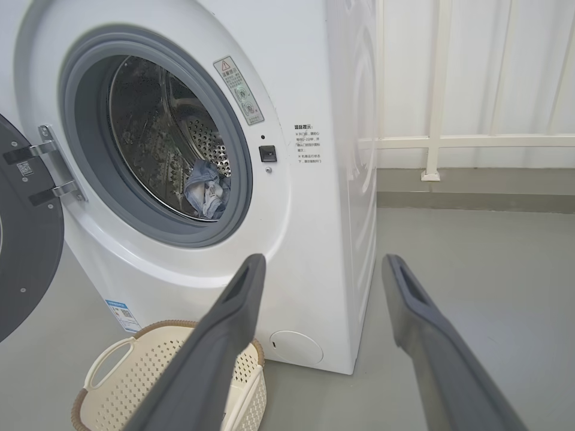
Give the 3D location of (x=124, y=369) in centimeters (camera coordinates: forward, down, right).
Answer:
(54.2, 27.3, -28.7)

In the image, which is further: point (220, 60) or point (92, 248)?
point (92, 248)

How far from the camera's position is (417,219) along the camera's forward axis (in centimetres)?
100.4

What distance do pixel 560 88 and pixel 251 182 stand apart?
103.1cm

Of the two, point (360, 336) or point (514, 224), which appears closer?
point (360, 336)

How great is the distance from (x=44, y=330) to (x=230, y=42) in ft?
3.019

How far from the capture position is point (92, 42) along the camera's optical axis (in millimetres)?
375

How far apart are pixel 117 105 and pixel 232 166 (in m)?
0.278

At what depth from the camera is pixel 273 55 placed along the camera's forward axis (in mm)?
298

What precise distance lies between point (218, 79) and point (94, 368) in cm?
49.9

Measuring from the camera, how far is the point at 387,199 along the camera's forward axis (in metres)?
1.077

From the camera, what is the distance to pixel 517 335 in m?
0.552

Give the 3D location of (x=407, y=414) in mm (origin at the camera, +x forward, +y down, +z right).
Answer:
(472, 331, 198)

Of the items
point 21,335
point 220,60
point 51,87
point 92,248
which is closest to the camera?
point 220,60

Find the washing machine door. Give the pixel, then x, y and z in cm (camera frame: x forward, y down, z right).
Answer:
[33, 240], at (49.0, 3.9, -40.0)

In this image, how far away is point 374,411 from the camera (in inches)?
19.20

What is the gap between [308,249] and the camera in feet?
1.333

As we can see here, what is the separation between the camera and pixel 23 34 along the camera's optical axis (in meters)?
0.393
